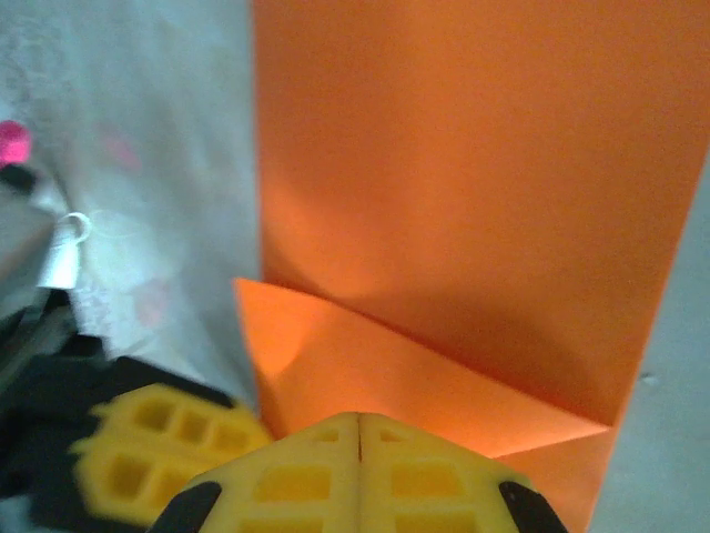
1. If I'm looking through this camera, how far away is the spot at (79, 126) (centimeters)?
23.6
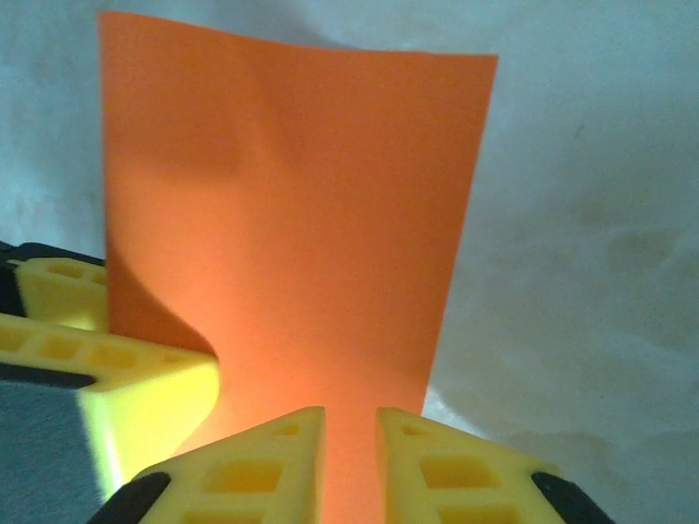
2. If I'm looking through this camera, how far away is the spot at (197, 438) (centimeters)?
13.1
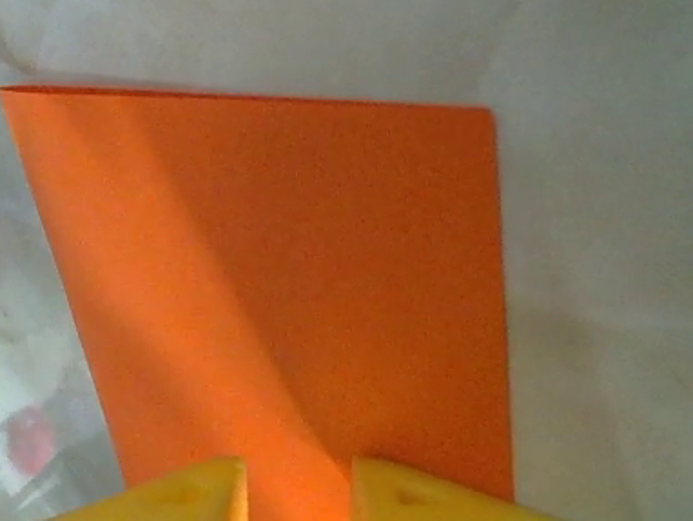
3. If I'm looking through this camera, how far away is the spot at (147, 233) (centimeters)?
10.7
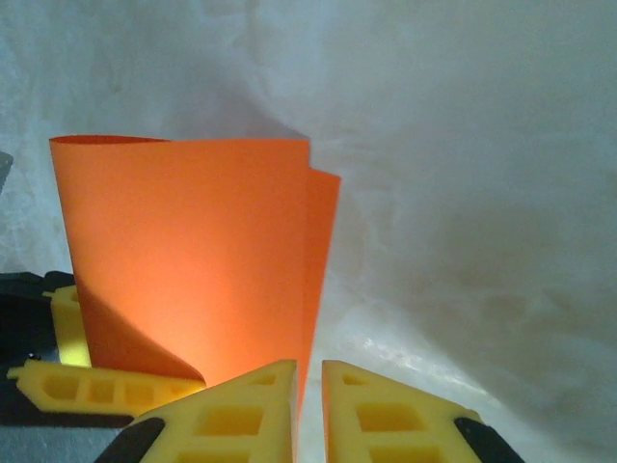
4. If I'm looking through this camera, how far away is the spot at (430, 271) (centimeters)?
9.8
